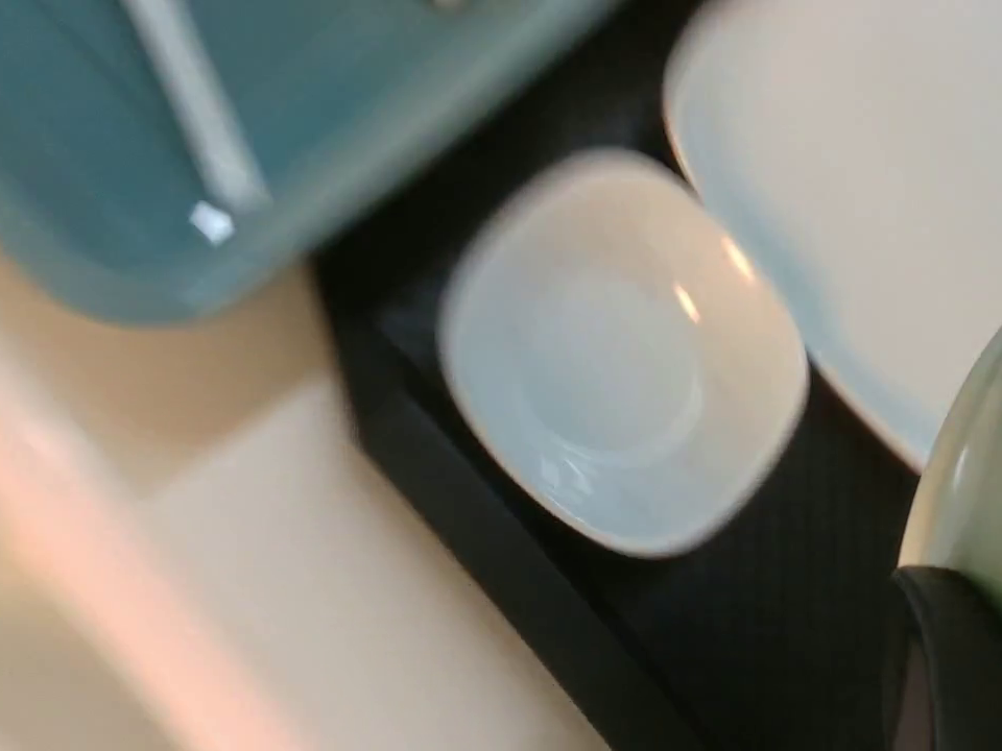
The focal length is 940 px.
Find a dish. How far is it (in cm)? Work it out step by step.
Location: (623, 358)
Opposite edges: (494, 218), (747, 497)
Apparent size = √((747 - 494)² + (497 - 218)²) = 377 px
Actual size ≈ 14.2 cm
Depth = focal length · actual size / apparent size = 940 · 14.2 / 377 = 35.4 cm
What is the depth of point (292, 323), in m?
0.331
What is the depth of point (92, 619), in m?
0.302
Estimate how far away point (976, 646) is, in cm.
9.5
